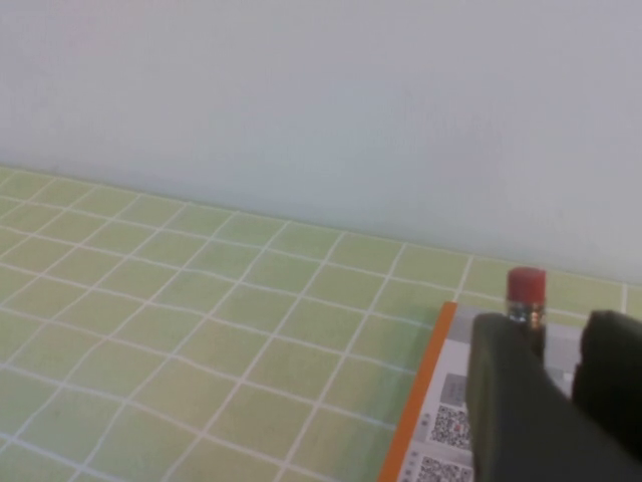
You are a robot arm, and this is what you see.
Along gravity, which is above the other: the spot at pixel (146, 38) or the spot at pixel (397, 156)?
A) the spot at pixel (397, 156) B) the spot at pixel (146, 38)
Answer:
B) the spot at pixel (146, 38)
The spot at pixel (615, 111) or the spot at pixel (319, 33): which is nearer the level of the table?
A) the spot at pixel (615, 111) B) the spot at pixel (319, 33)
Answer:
A) the spot at pixel (615, 111)
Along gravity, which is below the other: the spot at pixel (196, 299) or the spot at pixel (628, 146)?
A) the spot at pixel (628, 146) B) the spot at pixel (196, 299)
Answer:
B) the spot at pixel (196, 299)
